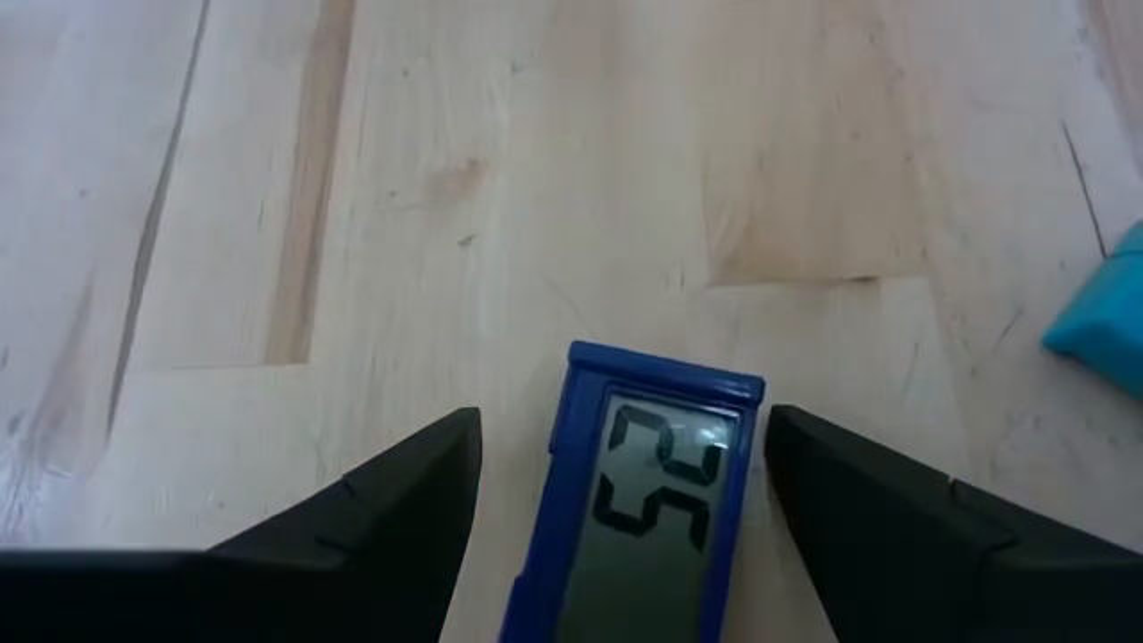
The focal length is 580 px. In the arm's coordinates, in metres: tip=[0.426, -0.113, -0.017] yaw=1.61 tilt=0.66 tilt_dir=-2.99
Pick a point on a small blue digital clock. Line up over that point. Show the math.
Small blue digital clock: pixel (643, 501)
Where the gripper would land: (630, 427)
Error right in the image ~ 0.002 m
Error up in the image ~ -0.013 m
Image right, in the arm's axes = (cos(yaw), sin(yaw)) = (cos(1.61), sin(1.61)) = (-0.039, 0.999)
Image up, in the arm's axes = (-sin(yaw), cos(yaw)) = (-0.999, -0.039)
Move = error right * image right + error up * image up = 0.002 * (-0.039, 0.999) + (-0.013) * (-0.999, -0.039) = (0.013, 0.003) m
Goal = tip + move = (0.426, -0.113) + (0.013, 0.003) = (0.439, -0.110) m
Distance to move = sqrt(0.013**2 + 0.003**2) = 0.013 m
Already lined up (within 0.02 m)? 0.013 < 0.02, so yes
